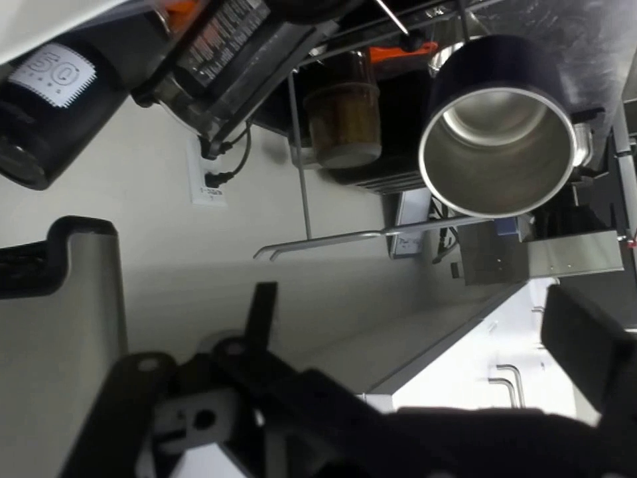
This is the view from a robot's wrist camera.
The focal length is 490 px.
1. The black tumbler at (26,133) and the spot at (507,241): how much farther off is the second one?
1.150 m
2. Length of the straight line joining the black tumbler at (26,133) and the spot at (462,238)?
1.494 m
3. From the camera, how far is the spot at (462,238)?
1.674 m
